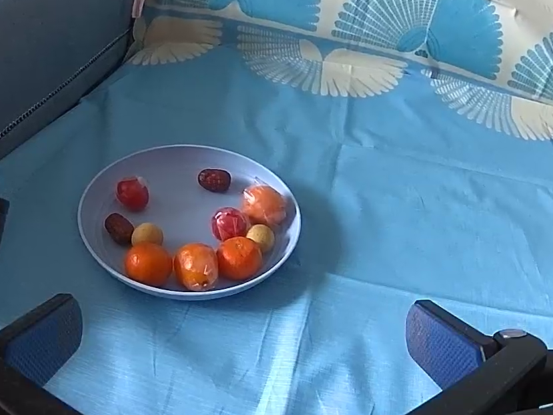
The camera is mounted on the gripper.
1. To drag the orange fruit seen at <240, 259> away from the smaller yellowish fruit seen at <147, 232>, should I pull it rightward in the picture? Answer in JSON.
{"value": "yes"}
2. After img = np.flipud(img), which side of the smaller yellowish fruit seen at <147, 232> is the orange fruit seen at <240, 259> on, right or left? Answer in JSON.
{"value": "right"}
